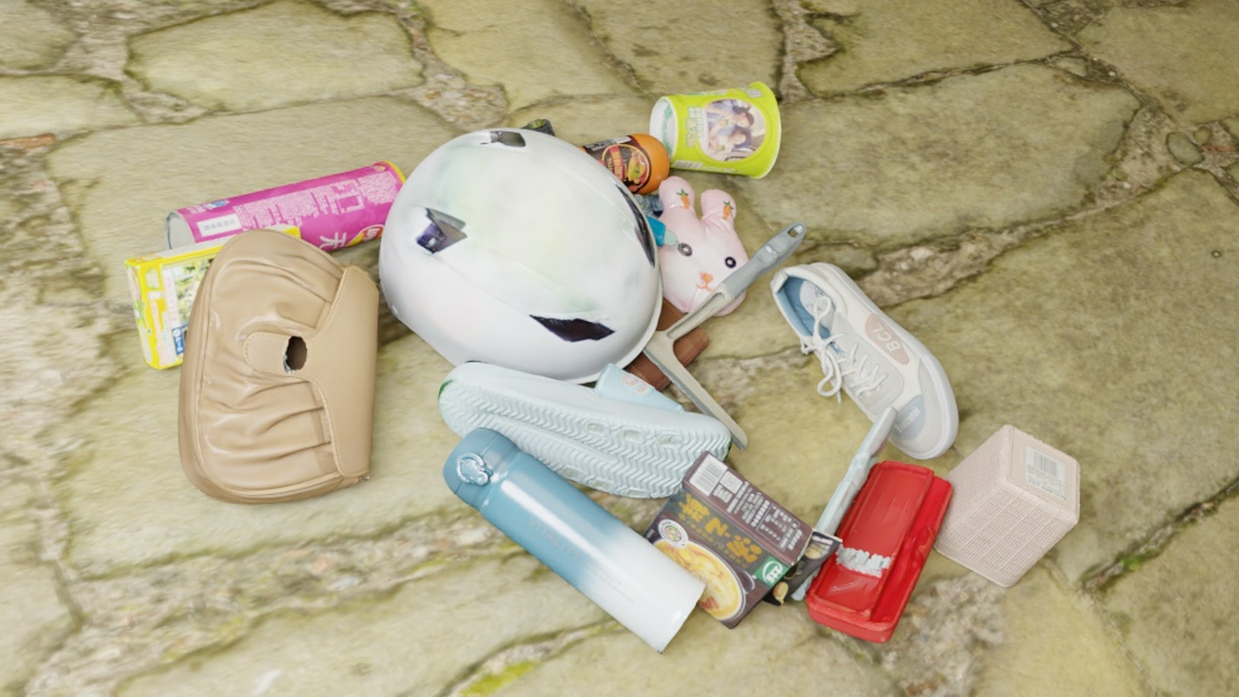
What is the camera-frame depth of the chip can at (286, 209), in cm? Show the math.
Opposite edges: (166, 240), (403, 183)
Physical size parallel to the image plane ≈ 21.7 cm
Apparent size = √((403 − 166)² + (240 − 183)²) = 244 px
Focal length ≈ 1150 px
Distance from the camera = focal length × physical size / apparent size = 1150 × 21.7 / 244 = 102.3 cm
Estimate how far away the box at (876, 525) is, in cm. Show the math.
Opposite edges: (894, 413), (807, 607)
Physical size parallel to the image plane ≈ 18.2 cm
Apparent size = √((894 − 807)² + (607 − 413)²) = 213 px
Distance from the camera = focal length × physical size / apparent size = 1150 × 18.2 / 213 = 98.3 cm
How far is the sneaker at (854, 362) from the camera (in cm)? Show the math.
Opposite edges: (773, 276), (954, 442)
Physical size parallel to the image plane ≈ 24.2 cm
Apparent size = √((954 − 773)² + (442 − 276)²) = 246 px
Distance from the camera = focal length × physical size / apparent size = 1150 × 24.2 / 246 = 113.1 cm
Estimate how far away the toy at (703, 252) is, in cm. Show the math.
Opposite edges: (682, 178), (684, 313)
Physical size parallel to the image plane ≈ 13.9 cm
Apparent size = √((684 − 682)² + (313 − 178)²) = 135 px
Distance from the camera = focal length × physical size / apparent size = 1150 × 13.9 / 135 = 118.4 cm
